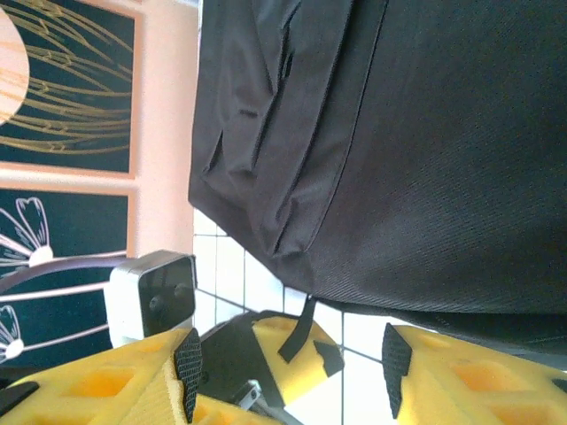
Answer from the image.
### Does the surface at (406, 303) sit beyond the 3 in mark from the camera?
yes

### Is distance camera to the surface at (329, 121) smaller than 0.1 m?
no

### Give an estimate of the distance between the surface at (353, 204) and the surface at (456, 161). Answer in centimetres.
approx 5.7 cm

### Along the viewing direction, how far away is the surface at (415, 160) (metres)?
Depth: 0.156 m.

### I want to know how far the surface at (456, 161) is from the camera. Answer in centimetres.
About 14.1 cm.

